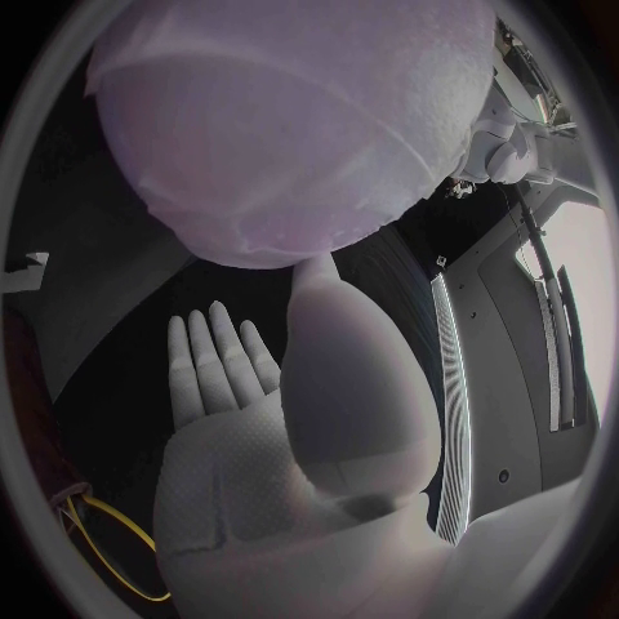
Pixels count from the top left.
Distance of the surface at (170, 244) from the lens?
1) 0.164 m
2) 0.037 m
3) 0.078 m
1) 0.164 m

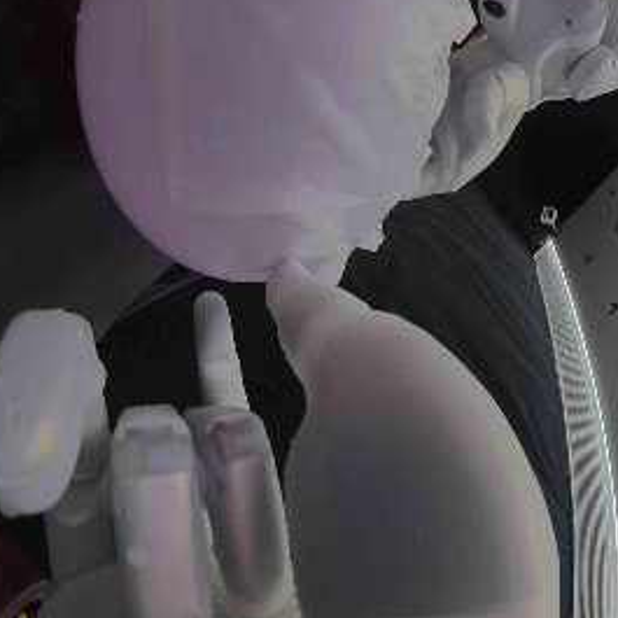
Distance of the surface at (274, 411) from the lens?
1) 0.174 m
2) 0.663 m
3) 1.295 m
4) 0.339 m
2) 0.663 m

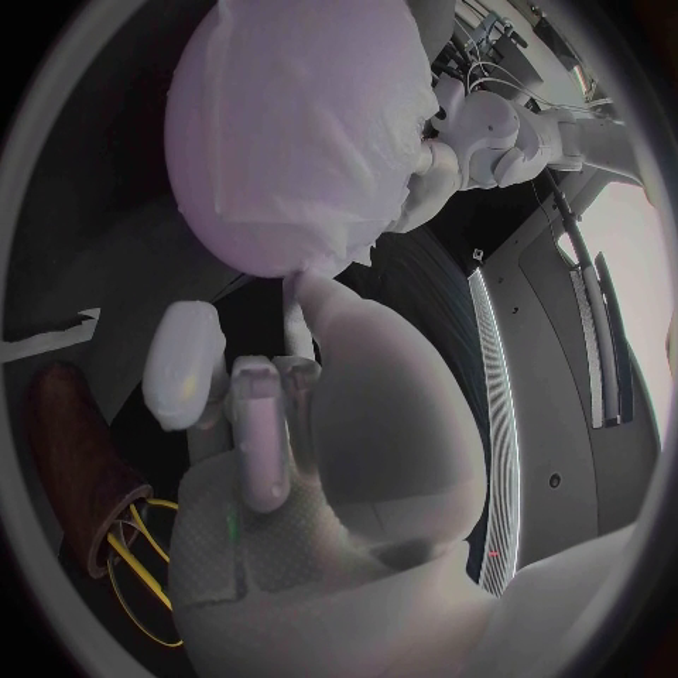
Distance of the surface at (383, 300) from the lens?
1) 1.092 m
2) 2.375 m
1) 1.092 m

